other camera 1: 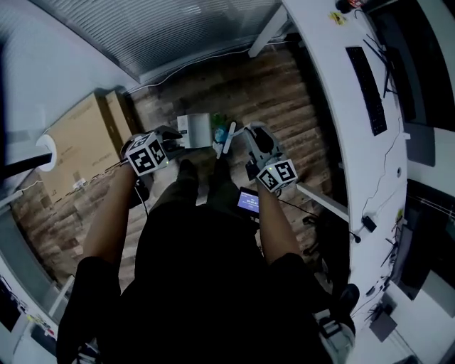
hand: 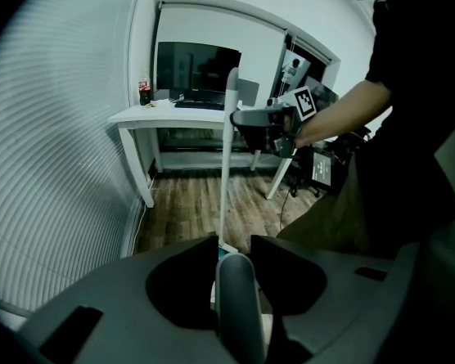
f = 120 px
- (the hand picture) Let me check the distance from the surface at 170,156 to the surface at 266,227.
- Around 131 centimetres.
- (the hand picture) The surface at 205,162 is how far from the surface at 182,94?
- roughly 77 centimetres
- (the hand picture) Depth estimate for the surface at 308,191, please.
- The camera is 143 centimetres from the surface at 308,191.
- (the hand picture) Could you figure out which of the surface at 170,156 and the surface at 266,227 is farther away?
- The surface at 170,156, by depth.
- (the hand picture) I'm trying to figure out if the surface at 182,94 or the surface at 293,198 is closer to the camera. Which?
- It's the surface at 182,94.
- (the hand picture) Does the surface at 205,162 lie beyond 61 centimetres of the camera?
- Yes.
